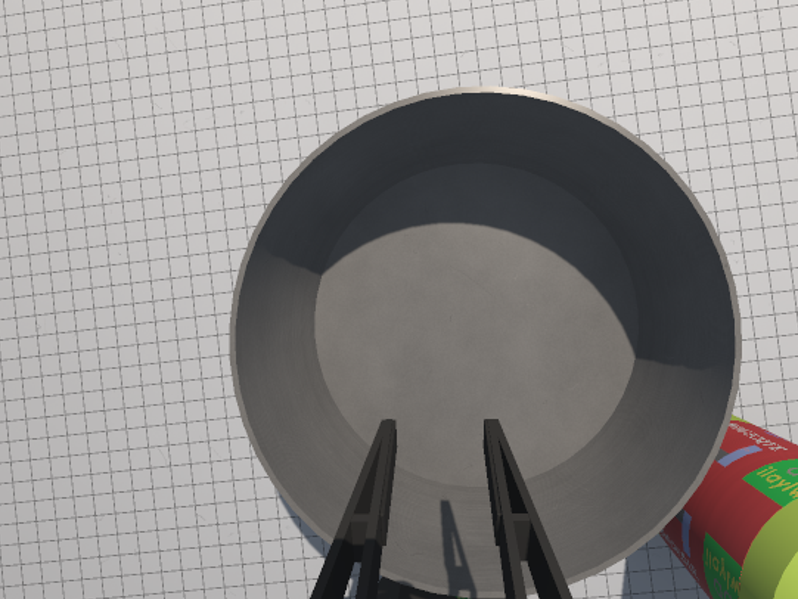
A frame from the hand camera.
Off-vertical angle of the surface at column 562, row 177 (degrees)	12
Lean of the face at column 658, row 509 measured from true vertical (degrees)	1
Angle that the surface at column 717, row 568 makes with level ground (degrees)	90
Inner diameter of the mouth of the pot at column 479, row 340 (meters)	0.147
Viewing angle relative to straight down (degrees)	8
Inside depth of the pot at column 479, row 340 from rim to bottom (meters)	0.058
